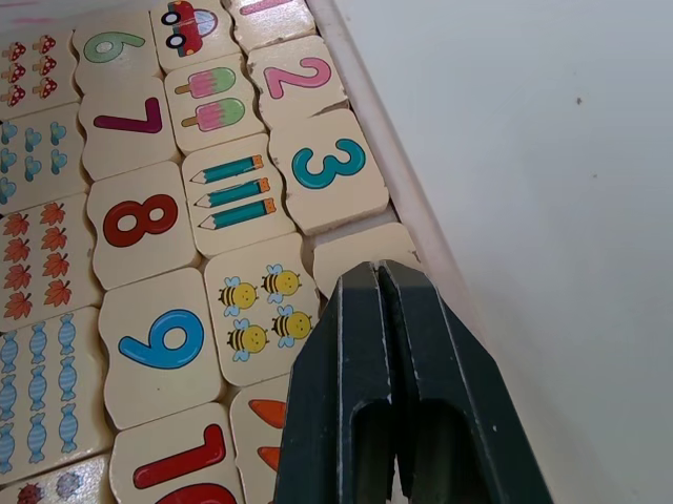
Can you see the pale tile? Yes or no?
yes
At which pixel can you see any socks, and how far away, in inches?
not in view
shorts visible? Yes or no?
no
